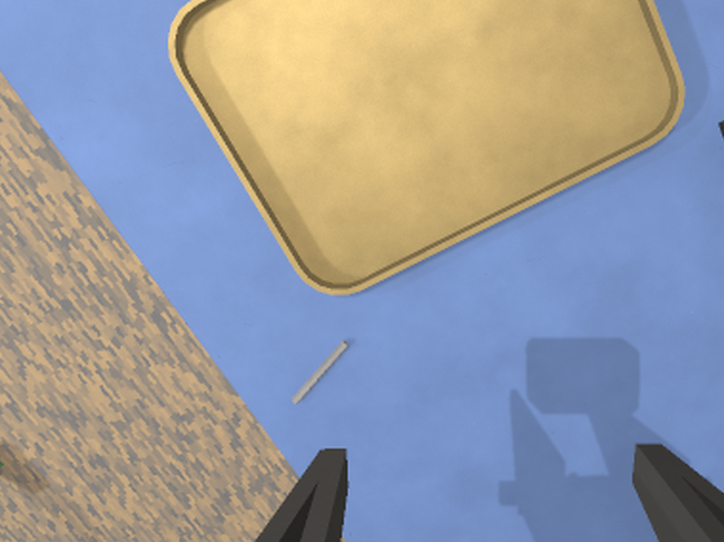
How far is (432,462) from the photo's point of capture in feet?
1.410

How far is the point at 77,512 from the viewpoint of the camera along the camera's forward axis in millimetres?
1522

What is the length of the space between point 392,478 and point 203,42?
1.051ft

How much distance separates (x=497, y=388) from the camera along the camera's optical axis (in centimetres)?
40.7

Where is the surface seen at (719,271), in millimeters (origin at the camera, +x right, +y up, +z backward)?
(241, -1, -367)

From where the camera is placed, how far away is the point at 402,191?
36.7 cm

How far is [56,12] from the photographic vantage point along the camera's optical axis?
35.6 cm

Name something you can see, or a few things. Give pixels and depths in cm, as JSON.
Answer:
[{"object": "tray", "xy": [434, 56], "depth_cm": 34.0}]

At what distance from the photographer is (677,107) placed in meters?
0.325

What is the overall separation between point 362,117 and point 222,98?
84 mm

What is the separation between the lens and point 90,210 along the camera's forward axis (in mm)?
1282

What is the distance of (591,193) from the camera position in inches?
14.14

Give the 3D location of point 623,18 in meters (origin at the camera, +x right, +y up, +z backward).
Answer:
(0.156, 0.150, -0.322)
